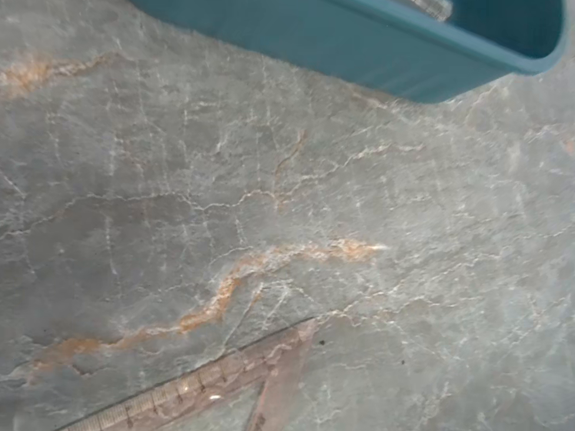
**How far is the brownish triangle located at (x=184, y=396) from where the picture was taken? No need to be exact. Answer in a sentence.**
I'd estimate 154 mm.

**How far is the surface at (x=130, y=2) from where the picture was taken? No need to be exact. Answer in a sentence.**
I'd estimate 172 mm.

**How far is the surface at (x=53, y=352) from where the picture was taken? No need to be exact. Answer in a sentence.**
I'd estimate 132 mm.

**How far is the surface at (x=246, y=286) from where the picture was taken? No need to be exact. Answer in a sentence.**
I'd estimate 176 mm.

**How far is the surface at (x=315, y=38) from where the picture was taken? No need to be exact. Answer in a sentence.**
I'd estimate 179 mm.

